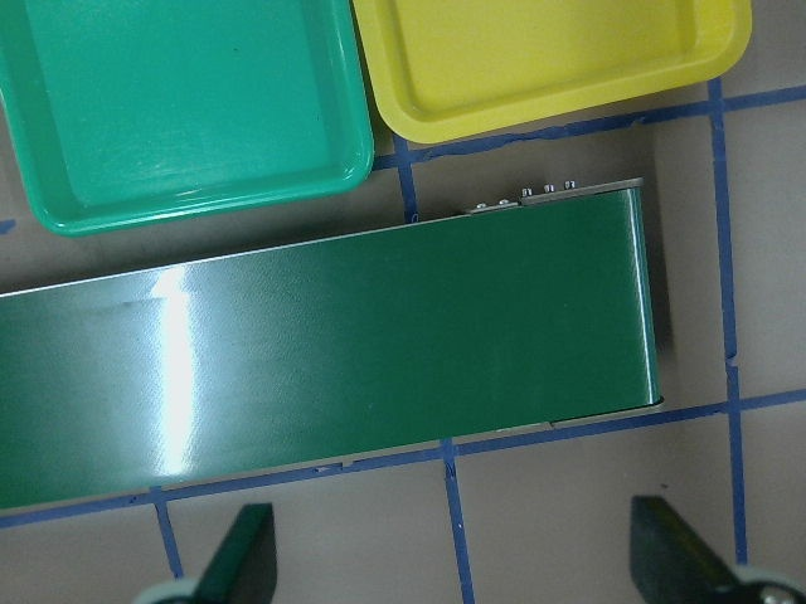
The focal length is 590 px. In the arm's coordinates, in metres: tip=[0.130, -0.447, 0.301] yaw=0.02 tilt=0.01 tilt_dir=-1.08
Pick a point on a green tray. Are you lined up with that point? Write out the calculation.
Green tray: at (155, 110)
Spot straight below the gripper: (423, 347)
Gap right in the image ≈ -0.193 m
Gap up in the image ≈ 0.171 m
Image right, in the arm's axes = (cos(yaw), sin(yaw)) = (cos(0.02), sin(0.02)) = (1.000, 0.020)
Image up, in the arm's axes = (-sin(yaw), cos(yaw)) = (-0.020, 1.000)
Move = gap right * image right + gap up * image up = -0.193 * (1.000, 0.020) + 0.171 * (-0.020, 1.000) = (-0.196, 0.167) m
Target = tip + move = (0.130, -0.447) + (-0.196, 0.167) = (-0.066, -0.280) m
Length of the move = sqrt((-0.196)^2 + 0.167^2) = 0.257 m
Lined up (within 0.02 m)? 0.257 >= 0.02, so no
